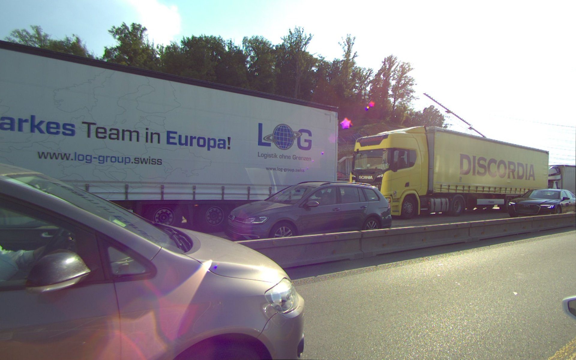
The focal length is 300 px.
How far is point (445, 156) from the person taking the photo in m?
14.1

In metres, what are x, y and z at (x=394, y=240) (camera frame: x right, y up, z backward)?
(2.32, -1.23, -6.53)

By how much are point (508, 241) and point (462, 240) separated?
4.36ft

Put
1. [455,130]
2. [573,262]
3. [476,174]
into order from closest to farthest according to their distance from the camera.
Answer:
[573,262]
[455,130]
[476,174]

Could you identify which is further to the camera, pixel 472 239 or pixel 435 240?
pixel 472 239

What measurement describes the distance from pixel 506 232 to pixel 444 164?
5.36m

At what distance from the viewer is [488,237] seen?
8.28 m

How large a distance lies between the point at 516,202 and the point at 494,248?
9.87 m

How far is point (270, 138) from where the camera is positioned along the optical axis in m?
9.02

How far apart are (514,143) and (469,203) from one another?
16.8 feet

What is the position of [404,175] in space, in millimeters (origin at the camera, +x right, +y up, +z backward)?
(4849, 270, -12573)

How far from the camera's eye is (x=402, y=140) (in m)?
12.6

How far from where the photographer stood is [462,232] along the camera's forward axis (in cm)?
802

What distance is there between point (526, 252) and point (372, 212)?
3358 mm

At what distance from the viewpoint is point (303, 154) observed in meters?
9.66

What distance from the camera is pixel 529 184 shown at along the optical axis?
19426 mm

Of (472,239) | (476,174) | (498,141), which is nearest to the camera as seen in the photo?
(472,239)

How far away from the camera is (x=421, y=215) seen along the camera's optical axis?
13553 millimetres

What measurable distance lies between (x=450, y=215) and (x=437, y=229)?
7313 mm

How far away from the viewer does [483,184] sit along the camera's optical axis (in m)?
16.1

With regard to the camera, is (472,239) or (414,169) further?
(414,169)

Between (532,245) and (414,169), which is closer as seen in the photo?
(532,245)

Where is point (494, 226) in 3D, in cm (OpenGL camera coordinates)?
(620, -129, -899)
